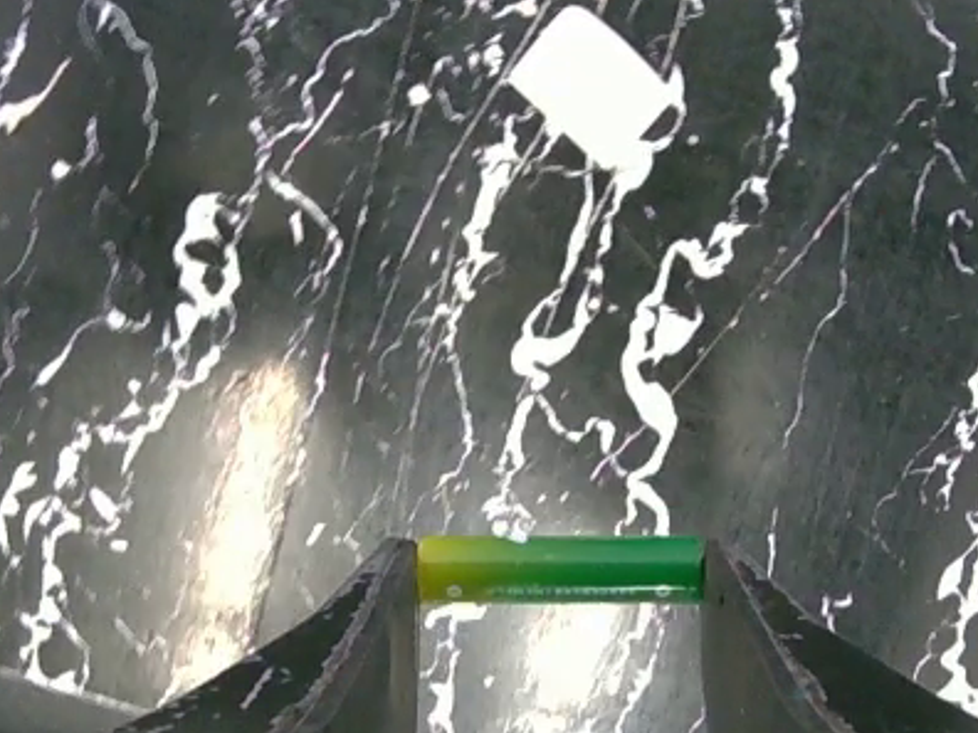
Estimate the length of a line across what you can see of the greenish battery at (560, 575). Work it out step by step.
Real size ≈ 1.0 cm
Opposite edges: (560, 536), (560, 603)
Size in the image = 603 - 536 = 67 px
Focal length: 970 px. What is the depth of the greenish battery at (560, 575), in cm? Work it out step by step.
Distance from the camera = focal length * real size / size in the image = 970 * 1.0 / 67 = 14.5 cm
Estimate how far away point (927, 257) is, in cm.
34.5
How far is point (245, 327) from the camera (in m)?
0.359
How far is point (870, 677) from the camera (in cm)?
9.2
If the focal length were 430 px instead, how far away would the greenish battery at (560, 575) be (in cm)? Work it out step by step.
Distance from the camera = focal length * real size / size in the image = 430 * 1.0 / 67 = 6.4 cm
